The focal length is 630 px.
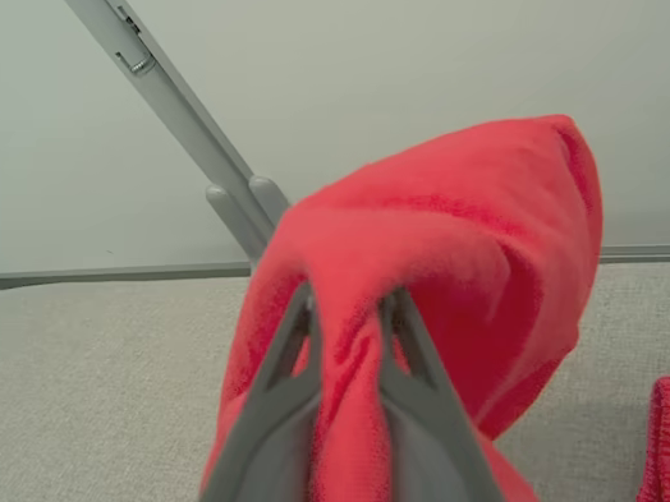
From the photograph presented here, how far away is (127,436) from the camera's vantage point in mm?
389

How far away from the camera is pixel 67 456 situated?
1.313 ft

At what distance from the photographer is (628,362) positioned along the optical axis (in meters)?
0.28

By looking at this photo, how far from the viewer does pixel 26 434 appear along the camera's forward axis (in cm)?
43.5

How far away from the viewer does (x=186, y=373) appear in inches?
15.82

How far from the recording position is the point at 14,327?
1.759 ft
